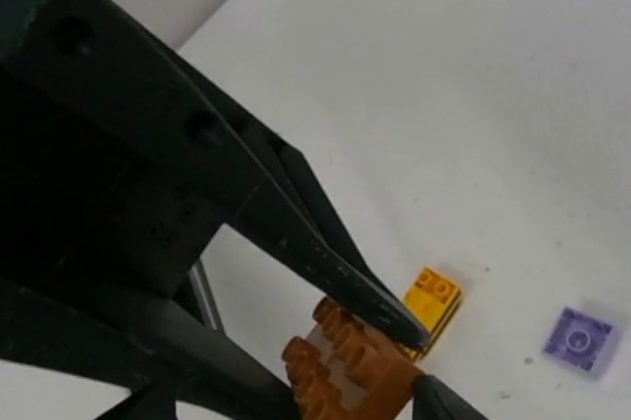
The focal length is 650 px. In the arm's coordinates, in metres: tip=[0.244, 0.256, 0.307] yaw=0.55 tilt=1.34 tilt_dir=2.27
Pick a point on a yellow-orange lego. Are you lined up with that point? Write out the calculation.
Yellow-orange lego: at (432, 299)
Spot straight below the gripper: (326, 405)
Error right in the image: about -0.065 m (measured in the arm's xy plane; from this camera angle, the point appears right of the landing spot)
Error up in the image: about 0.142 m
Image right, in the arm's axes = (cos(yaw), sin(yaw)) = (cos(0.55), sin(0.55)) = (0.853, 0.523)
Image up, in the arm's axes = (-sin(yaw), cos(yaw)) = (-0.523, 0.853)
Move = error right * image right + error up * image up = -0.065 * (0.853, 0.523) + 0.142 * (-0.523, 0.853) = (-0.130, 0.087) m
Target = tip + move = (0.244, 0.256) + (-0.130, 0.087) = (0.114, 0.343) m
Distance to move = sqrt((-0.130)^2 + 0.087^2) = 0.156 m
Lined up (within 0.02 m)? 0.156 >= 0.02, so no
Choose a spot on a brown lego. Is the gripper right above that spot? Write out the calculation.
Brown lego: at (352, 378)
Spot straight below the gripper: (326, 405)
Error right in the image: about 0.007 m
Error up in the image: about 0.006 m
Image right, in the arm's axes = (cos(yaw), sin(yaw)) = (cos(0.55), sin(0.55)) = (0.853, 0.523)
Image up, in the arm's axes = (-sin(yaw), cos(yaw)) = (-0.523, 0.853)
Move = error right * image right + error up * image up = 0.007 * (0.853, 0.523) + 0.006 * (-0.523, 0.853) = (0.003, 0.009) m
Target = tip + move = (0.244, 0.256) + (0.003, 0.009) = (0.247, 0.265) m
Distance to move = sqrt(0.003^2 + 0.009^2) = 0.009 m
Lined up (within 0.02 m)? 0.009 < 0.02, so yes
